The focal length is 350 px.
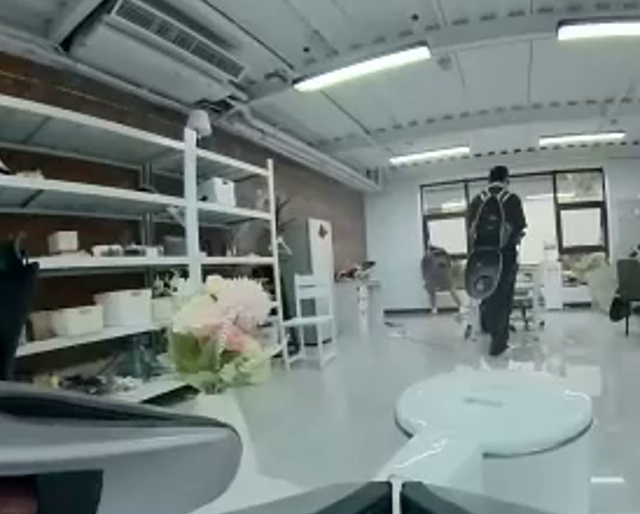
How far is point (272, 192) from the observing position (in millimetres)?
3534

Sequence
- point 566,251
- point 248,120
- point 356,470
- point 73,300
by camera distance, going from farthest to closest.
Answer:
point 566,251
point 248,120
point 73,300
point 356,470

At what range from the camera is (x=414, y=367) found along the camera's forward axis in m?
2.82

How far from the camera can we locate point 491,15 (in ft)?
8.05

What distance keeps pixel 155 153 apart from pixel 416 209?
4.19 metres

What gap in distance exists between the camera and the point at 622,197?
13.966ft

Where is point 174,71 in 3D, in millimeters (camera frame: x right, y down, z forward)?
(-1239, -1534, 2803)

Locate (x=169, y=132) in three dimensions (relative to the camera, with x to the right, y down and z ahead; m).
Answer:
(-1.459, -1.202, 3.347)

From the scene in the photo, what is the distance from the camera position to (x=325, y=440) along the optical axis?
1687 mm

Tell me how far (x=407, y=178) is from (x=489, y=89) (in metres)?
2.32

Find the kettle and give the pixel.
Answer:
[494, 410]

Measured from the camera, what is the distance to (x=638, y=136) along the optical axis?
12.802 feet

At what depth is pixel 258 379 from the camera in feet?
9.24

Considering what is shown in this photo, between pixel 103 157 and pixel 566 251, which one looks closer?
pixel 103 157

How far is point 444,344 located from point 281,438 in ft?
7.68

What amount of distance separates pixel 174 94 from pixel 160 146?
3.116 ft

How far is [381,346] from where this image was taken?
3791mm

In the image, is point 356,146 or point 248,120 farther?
point 356,146
